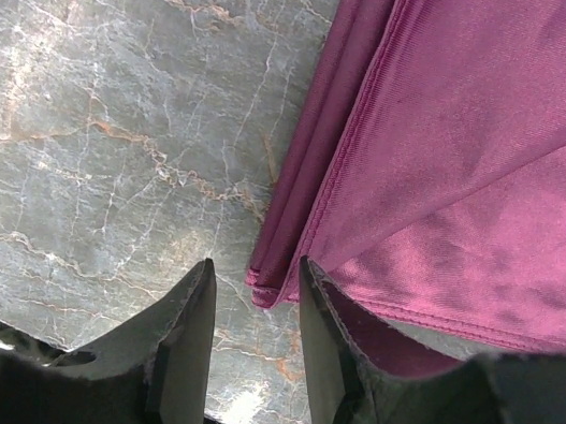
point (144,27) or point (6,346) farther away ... point (6,346)
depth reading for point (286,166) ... 15.7 centimeters
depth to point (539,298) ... 19.4 centimeters
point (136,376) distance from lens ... 6.0 centimeters
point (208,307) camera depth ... 12.5 centimeters
